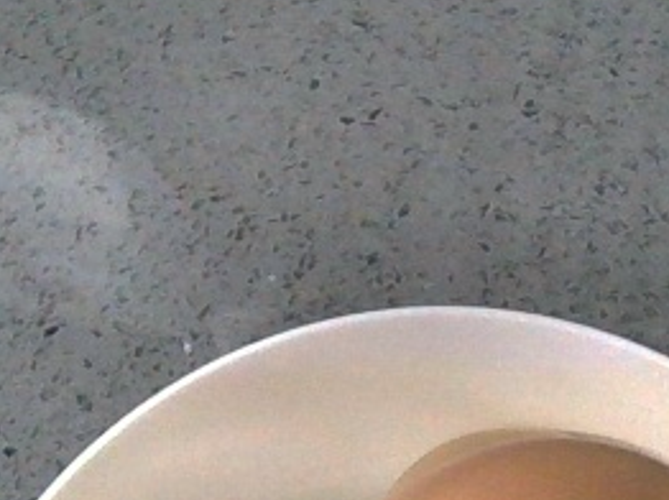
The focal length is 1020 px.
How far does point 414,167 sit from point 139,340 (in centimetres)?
7.0

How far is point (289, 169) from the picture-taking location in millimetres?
231

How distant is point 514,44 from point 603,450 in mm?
173

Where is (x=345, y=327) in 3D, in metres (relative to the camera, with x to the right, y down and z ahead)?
(0.002, 0.011, 0.139)

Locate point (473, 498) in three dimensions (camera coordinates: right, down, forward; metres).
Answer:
(0.012, 0.021, 0.082)

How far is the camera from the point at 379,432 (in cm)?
14.4

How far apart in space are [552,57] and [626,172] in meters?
0.039

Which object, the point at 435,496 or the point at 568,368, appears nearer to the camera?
the point at 435,496

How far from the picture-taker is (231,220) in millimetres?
223

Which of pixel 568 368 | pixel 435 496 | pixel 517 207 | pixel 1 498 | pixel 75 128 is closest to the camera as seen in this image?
pixel 435 496

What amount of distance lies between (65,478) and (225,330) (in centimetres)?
7.6

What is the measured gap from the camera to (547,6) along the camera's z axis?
252 mm

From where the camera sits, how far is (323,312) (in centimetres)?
20.4

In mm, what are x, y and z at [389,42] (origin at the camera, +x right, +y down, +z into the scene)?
(14, -49, 252)

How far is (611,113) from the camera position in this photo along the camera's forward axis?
227mm

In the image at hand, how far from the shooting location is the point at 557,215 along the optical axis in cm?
21.1

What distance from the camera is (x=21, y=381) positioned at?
205 millimetres

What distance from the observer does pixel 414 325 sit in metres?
0.139

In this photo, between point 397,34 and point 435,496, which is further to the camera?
point 397,34

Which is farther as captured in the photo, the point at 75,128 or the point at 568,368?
the point at 75,128

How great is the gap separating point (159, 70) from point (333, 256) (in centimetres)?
7.6

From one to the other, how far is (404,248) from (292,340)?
76 millimetres

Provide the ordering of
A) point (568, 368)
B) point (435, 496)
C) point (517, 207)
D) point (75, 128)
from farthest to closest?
point (75, 128) → point (517, 207) → point (568, 368) → point (435, 496)
